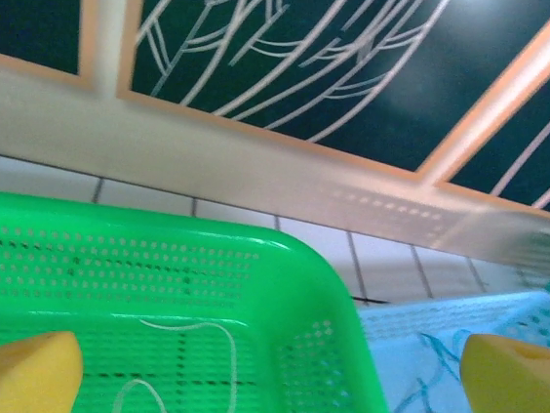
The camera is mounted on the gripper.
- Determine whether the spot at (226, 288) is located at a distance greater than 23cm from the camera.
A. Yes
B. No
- A.
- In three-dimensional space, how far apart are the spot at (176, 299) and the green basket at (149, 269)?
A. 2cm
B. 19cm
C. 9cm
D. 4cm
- D.
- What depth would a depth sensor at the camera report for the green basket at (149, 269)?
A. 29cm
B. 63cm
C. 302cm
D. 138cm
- A.
